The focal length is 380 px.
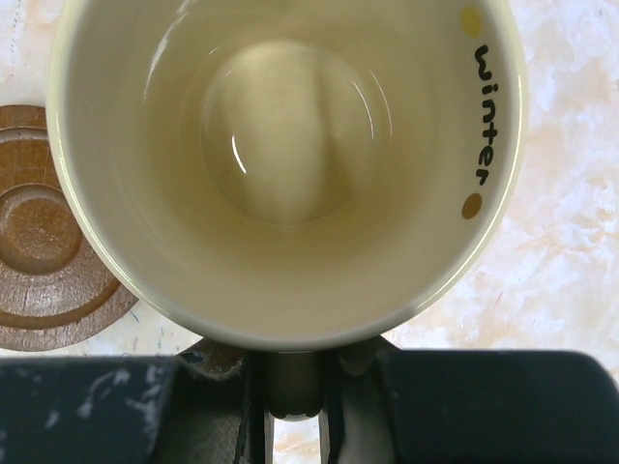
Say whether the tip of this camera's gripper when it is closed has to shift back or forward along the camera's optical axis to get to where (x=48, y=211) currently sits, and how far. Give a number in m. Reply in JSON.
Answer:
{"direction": "forward", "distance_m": 0.021}

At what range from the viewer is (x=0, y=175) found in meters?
0.165

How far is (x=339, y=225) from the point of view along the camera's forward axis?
132mm

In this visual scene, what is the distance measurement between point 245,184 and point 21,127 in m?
0.106

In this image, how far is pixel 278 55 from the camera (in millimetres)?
137

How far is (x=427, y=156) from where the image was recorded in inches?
4.07

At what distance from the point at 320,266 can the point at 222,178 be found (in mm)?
60

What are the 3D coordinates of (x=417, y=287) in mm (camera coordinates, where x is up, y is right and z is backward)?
(-11, 23, -80)

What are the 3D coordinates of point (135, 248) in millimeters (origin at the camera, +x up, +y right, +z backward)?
(-3, -37, -81)

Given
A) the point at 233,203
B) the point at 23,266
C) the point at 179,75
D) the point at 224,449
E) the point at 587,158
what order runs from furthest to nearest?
the point at 587,158, the point at 23,266, the point at 233,203, the point at 179,75, the point at 224,449

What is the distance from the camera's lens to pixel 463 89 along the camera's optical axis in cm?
8.8

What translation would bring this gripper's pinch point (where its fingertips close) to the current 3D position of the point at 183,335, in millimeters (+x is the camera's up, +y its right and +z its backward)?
(-30, -58, -37)

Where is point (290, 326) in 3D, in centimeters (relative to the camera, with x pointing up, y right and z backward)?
(-2.0, -0.4, -8.1)

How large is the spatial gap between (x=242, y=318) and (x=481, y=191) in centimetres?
5.8

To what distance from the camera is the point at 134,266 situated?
0.076 metres

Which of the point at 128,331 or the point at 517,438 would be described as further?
the point at 128,331

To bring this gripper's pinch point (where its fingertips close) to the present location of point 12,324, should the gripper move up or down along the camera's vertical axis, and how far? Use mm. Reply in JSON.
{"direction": "down", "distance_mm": 21}

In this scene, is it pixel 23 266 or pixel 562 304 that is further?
pixel 562 304

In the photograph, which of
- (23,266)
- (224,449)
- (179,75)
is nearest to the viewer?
(224,449)

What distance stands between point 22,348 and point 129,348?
4.6 centimetres

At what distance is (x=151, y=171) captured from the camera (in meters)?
0.100

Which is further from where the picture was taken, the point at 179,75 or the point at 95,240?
the point at 179,75

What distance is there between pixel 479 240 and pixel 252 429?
5.7 centimetres

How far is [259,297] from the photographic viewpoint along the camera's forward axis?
0.298ft

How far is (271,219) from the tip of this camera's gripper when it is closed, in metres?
0.029

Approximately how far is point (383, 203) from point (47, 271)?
154 mm

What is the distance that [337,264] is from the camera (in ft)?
0.345
